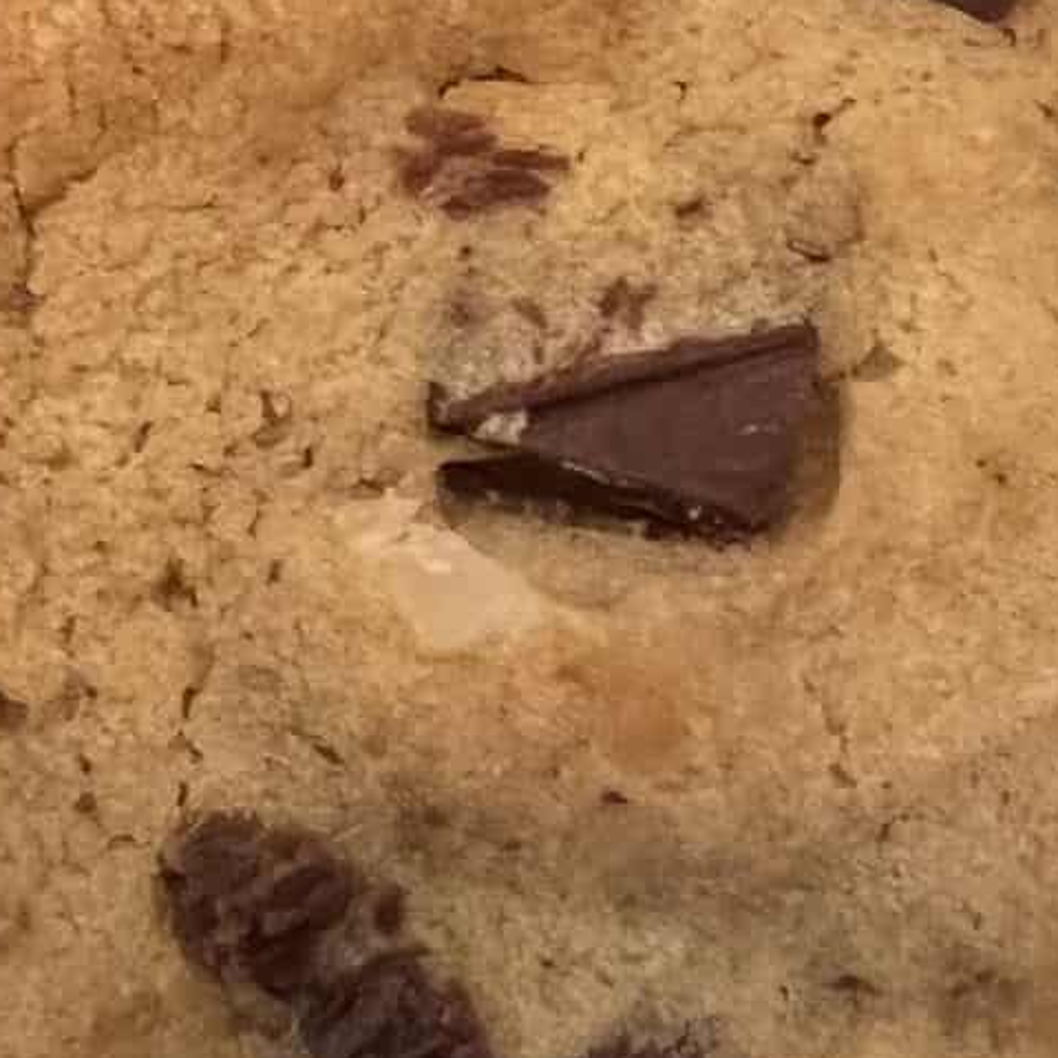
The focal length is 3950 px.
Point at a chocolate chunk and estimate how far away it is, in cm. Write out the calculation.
Location: (652, 431)
Opposite edges: (445, 464), (816, 414)
Size in pixels = √((816 − 445)² + (464 − 414)²) = 374 px
Physical size ≈ 1.5 cm
Depth = focal length × physical size ÷ size in pixels = 3950 × 1.5 ÷ 374 = 15.8 cm
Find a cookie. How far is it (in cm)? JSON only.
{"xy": [566, 679], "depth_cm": 15.2}
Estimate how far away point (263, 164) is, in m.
0.16
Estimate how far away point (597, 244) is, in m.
0.16
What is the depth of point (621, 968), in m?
0.16
